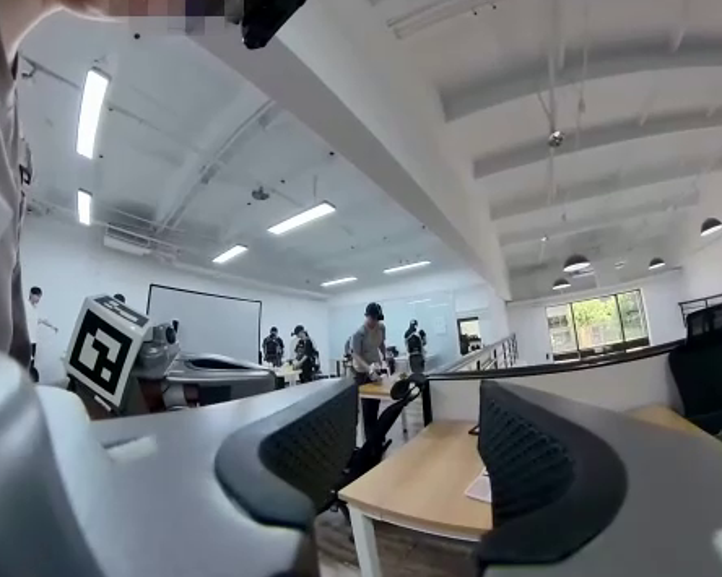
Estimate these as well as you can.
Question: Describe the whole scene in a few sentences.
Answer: Two dark, ribbed gripper fingers fill the foreground, with a wood-topped table with a white leg just beyond them. On the left is another device carrying a black and white square marker, and several people in dark caps stand further back near tables. The room has white walls, a high white ceiling with strip lights and hanging lamps, and a window with greenery outside on the right.

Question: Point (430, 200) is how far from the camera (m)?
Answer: 1.59

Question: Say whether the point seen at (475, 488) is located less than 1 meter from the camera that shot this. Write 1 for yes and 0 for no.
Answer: 1

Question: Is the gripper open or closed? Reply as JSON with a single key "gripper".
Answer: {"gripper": "open"}

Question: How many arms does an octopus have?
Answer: An octopus has eight arms.

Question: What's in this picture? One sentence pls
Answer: A wide-angle gripper view of a bright white office or lab space, with wooden tables, black chairs and several people standing and working in the background.

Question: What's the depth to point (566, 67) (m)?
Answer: 1.36

